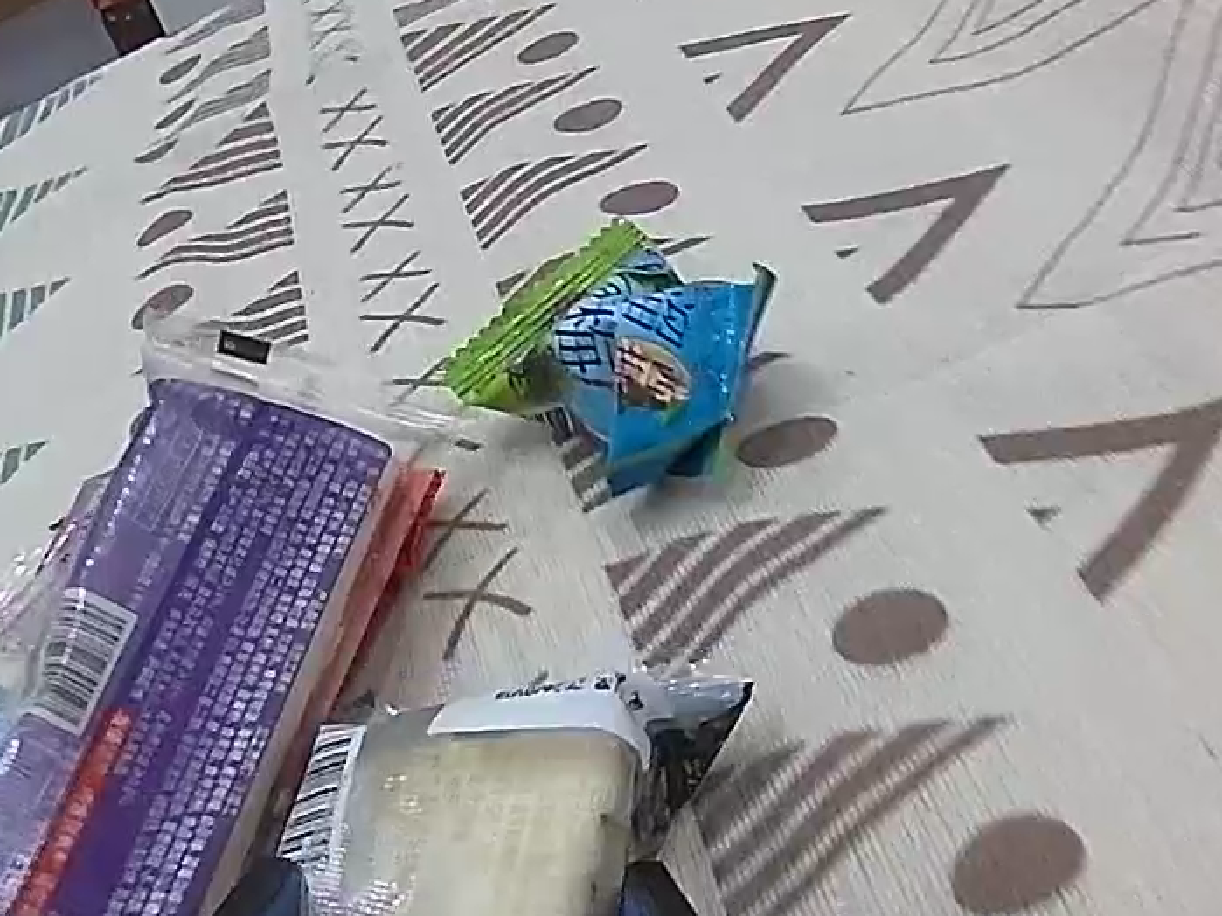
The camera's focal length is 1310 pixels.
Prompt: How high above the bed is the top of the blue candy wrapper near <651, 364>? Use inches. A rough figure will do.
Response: 1in

